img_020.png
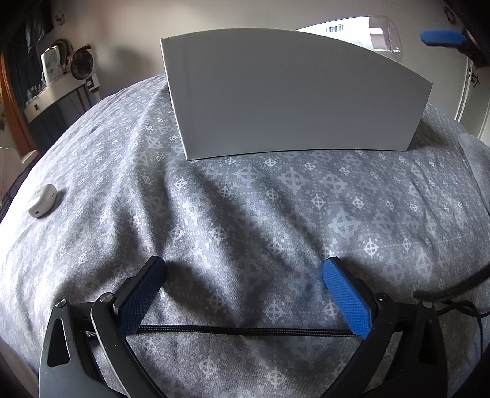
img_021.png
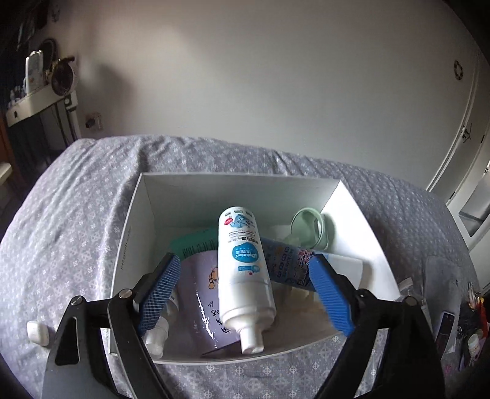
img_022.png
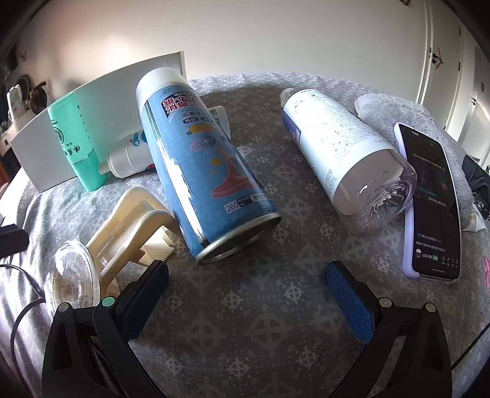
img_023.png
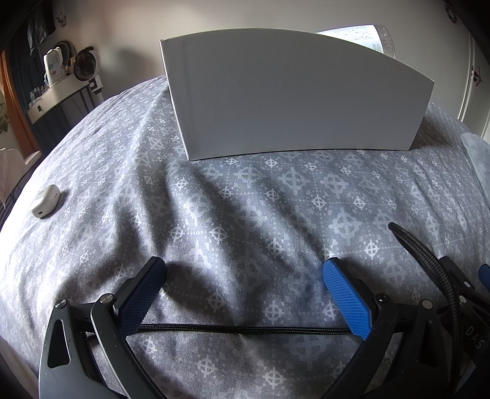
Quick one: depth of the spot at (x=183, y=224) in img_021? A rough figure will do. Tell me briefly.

Roughly 0.25 m from the viewpoint.

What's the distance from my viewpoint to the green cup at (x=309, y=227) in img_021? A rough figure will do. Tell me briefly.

Around 0.25 m.

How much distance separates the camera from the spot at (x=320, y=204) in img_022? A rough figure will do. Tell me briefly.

0.18 m.

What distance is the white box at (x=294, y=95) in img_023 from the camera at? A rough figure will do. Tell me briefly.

Around 0.12 m.

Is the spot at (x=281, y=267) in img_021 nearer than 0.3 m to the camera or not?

Yes

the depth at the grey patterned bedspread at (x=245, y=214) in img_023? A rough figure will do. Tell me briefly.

About 0.12 m from the camera.

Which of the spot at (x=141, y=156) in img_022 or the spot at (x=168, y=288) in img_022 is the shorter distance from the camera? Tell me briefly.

The spot at (x=168, y=288) in img_022 is nearer.

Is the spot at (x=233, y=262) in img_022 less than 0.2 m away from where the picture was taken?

Yes

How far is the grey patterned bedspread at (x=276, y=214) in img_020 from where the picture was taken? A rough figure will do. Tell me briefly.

Looks like 0.12 m.

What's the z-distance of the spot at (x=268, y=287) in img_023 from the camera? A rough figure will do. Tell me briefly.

The depth is 0.10 m.

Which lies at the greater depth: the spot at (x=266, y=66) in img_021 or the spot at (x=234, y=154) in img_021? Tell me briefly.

Looks like the spot at (x=266, y=66) in img_021.

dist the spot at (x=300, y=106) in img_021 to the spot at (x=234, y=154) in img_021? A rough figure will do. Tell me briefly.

My estimate is 0.69 m.

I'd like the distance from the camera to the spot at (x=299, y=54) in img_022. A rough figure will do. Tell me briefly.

Close to 0.53 m.

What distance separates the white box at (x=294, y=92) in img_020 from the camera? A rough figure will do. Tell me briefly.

Roughly 0.12 m from the viewpoint.

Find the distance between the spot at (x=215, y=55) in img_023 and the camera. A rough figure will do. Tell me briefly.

0.09 m, roughly.

